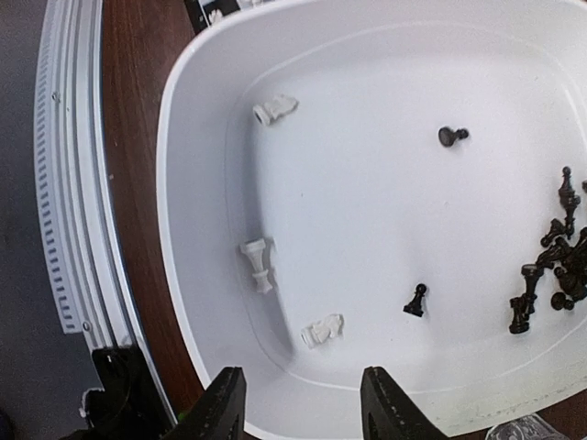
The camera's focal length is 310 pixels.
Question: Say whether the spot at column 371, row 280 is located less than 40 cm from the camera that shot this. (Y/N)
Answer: Y

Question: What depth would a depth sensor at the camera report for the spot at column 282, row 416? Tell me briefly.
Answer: The spot at column 282, row 416 sits 17.2 cm from the camera.

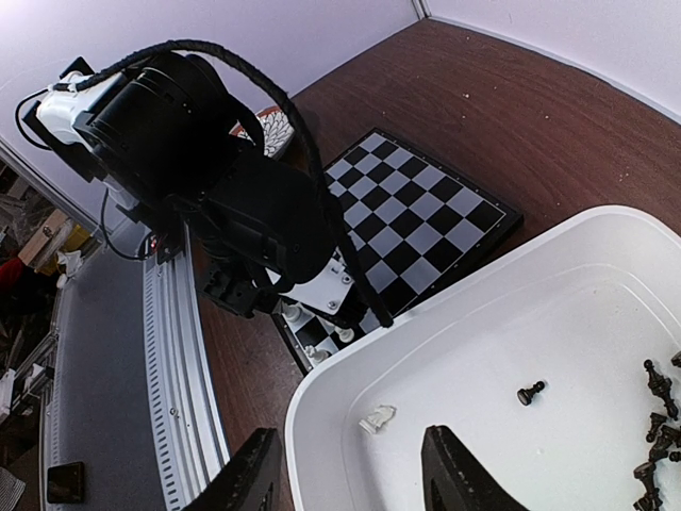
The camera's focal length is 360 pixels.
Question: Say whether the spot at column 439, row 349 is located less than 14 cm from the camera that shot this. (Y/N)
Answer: N

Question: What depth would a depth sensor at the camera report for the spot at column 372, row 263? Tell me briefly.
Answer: The spot at column 372, row 263 sits 39.5 cm from the camera.

